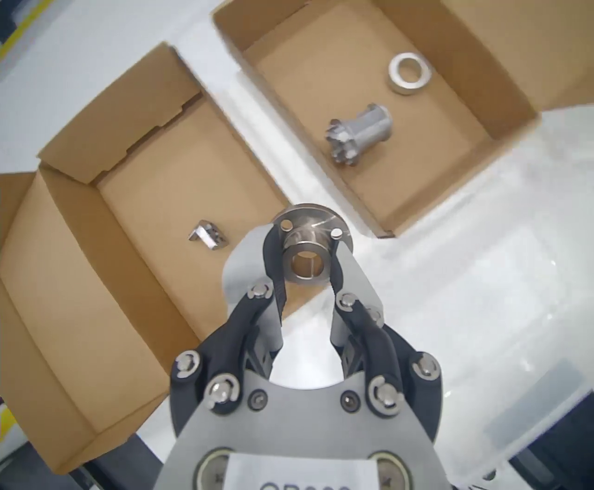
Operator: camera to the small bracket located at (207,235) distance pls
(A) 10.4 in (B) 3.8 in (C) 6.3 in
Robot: (A)
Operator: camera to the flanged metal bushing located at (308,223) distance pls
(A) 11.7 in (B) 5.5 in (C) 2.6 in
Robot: (B)
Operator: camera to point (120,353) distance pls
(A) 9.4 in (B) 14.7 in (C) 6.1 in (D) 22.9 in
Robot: (A)
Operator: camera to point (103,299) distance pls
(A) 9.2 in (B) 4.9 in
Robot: (A)
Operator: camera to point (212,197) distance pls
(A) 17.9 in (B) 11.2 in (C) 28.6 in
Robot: (B)
